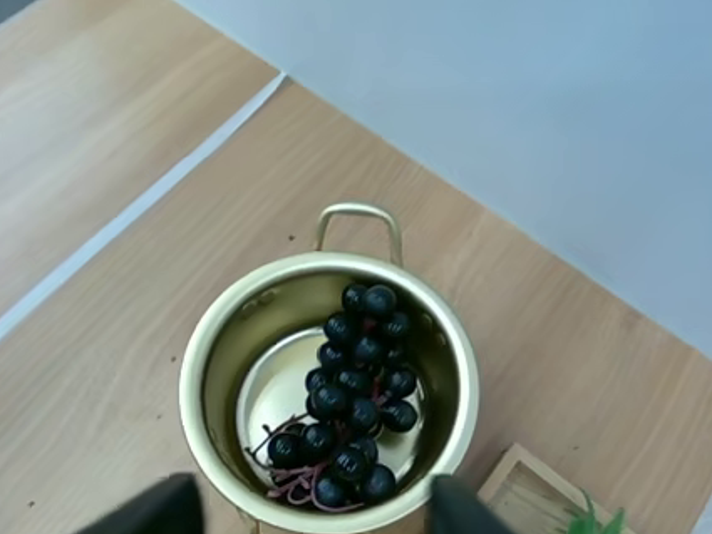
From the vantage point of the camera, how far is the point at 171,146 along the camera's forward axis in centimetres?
52.1

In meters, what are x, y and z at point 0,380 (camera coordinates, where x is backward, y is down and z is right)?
(-0.428, 0.075, -0.232)

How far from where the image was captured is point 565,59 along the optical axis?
14.06 inches

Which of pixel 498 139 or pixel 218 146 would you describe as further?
pixel 218 146

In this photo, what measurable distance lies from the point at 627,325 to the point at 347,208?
0.738 feet

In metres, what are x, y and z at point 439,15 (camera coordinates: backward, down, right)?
(-0.399, -0.149, 0.050)

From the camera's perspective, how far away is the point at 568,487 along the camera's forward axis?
37.8 centimetres

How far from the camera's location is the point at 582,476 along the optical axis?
1.329 feet

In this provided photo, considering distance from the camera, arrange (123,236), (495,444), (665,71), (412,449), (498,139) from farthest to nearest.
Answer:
(123,236)
(498,139)
(495,444)
(412,449)
(665,71)

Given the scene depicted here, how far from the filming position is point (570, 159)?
408 millimetres

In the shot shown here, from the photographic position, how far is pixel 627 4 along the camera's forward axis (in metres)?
0.310

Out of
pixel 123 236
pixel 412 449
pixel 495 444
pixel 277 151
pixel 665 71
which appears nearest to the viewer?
pixel 665 71

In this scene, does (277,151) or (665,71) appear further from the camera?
(277,151)

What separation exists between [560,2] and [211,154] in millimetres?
287

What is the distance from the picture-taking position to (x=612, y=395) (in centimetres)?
43.2

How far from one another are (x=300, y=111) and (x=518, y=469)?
327 mm

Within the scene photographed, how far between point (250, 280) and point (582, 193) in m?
0.219

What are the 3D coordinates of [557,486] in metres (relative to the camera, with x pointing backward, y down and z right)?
(-0.378, 0.133, 0.122)

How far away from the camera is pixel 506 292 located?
18.44 inches

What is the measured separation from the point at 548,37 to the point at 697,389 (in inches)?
10.27

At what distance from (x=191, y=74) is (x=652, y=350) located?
0.423 metres

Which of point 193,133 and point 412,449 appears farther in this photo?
point 193,133

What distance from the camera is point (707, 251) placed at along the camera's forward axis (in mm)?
382
